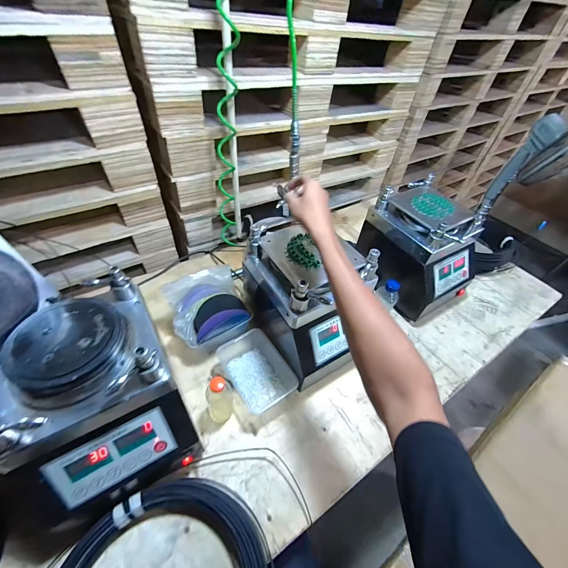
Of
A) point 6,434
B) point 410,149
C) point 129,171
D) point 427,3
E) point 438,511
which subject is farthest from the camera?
point 410,149

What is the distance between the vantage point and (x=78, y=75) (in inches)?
23.13

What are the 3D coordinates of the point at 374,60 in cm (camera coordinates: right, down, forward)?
(38.1, -93.9, 114.7)

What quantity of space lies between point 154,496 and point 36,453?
20.4 cm

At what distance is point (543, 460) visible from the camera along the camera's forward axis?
2.395 ft

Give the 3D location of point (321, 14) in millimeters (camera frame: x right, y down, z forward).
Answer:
(105, -747, 759)

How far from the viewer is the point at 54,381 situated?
358 millimetres

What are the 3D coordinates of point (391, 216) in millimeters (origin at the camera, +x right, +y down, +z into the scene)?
(301, -191, 768)

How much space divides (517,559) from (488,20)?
1.837 metres

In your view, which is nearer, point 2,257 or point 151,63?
point 2,257

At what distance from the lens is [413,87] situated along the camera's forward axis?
111.5 cm

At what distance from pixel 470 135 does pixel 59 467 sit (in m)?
2.330

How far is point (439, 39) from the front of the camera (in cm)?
102.1

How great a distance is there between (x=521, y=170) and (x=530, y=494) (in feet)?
5.225

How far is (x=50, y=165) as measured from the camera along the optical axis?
25.72 inches

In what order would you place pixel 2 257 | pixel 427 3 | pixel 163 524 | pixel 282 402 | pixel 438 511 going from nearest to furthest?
1. pixel 438 511
2. pixel 2 257
3. pixel 163 524
4. pixel 282 402
5. pixel 427 3

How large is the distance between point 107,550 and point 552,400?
116.7cm

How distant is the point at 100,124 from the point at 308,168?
2.240 ft

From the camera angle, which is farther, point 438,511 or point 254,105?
point 254,105

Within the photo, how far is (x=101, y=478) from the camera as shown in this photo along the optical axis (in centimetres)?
40.1

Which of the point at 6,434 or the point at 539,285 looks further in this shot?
the point at 539,285

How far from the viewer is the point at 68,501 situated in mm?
384

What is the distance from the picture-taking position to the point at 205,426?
0.574m
